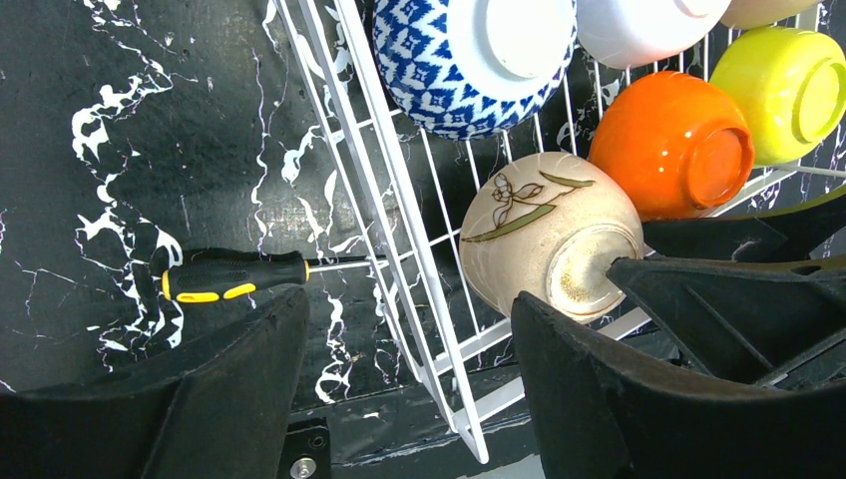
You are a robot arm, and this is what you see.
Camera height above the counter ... 282 mm.
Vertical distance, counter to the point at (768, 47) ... 68 mm.
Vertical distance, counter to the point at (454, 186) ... 0 mm.
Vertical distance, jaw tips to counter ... 156 mm.
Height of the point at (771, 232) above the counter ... 140 mm.
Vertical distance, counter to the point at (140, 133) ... 0 mm.
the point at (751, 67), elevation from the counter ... 67 mm.
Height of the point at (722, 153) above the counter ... 99 mm.
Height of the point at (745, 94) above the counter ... 70 mm.
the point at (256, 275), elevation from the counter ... 18 mm.
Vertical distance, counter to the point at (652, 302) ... 147 mm.
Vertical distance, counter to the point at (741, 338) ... 181 mm.
